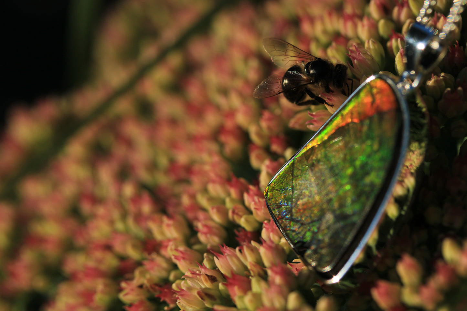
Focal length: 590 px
How much jaw opening does the honey bee at pixel [300, 75] require?
About 0.4 in.
Along the viewing direction, how far away is the honey bee at pixel [300, 75]?
About 4.0 in.
